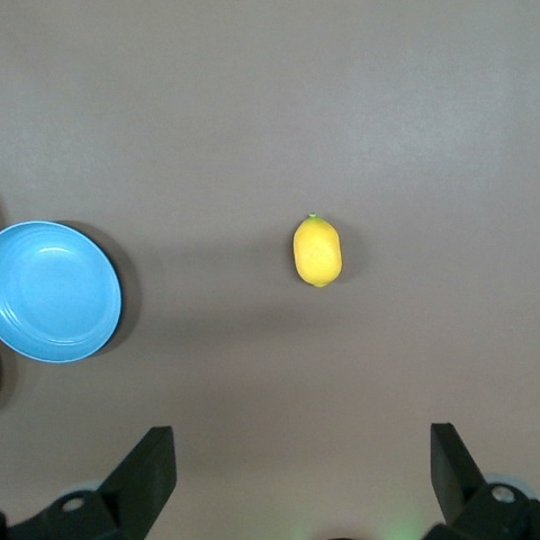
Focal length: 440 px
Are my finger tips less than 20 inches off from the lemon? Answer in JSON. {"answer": true}
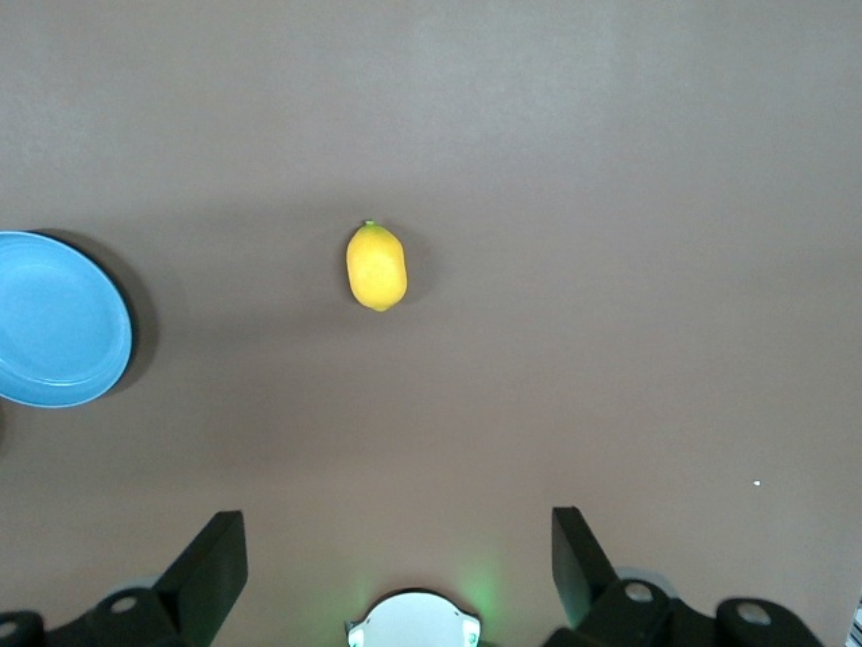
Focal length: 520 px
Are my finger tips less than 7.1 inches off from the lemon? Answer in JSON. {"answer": false}
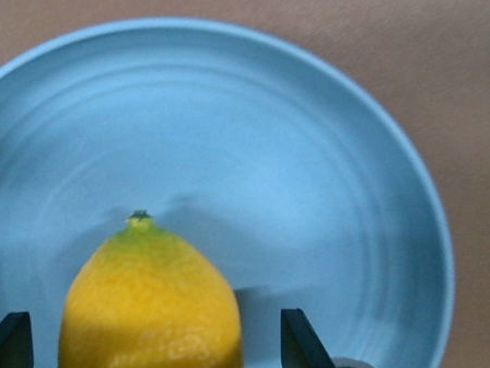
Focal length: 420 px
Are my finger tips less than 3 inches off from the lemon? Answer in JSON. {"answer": true}
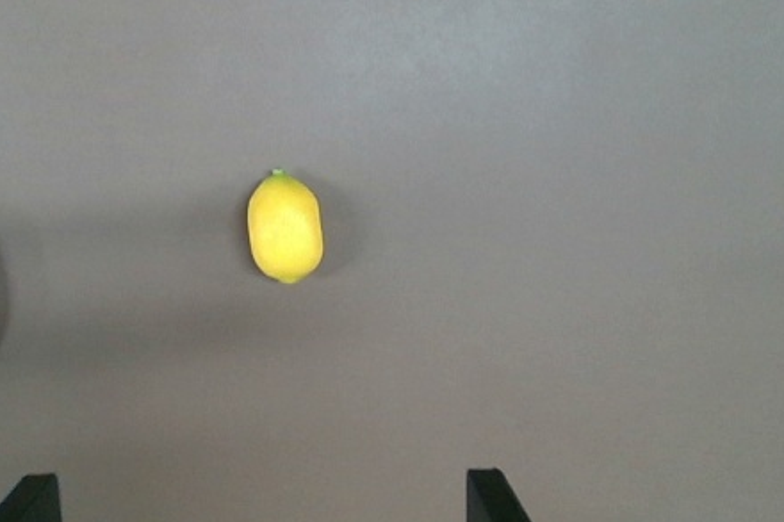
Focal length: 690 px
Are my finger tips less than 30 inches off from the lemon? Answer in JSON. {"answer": true}
